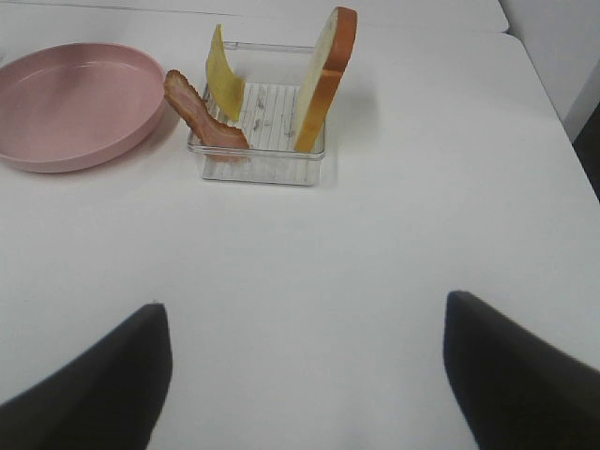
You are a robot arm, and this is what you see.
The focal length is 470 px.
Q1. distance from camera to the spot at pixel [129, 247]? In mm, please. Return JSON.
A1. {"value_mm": 422}

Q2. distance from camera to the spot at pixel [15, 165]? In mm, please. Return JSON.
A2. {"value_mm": 456}

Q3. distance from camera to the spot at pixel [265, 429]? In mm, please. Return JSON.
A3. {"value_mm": 325}

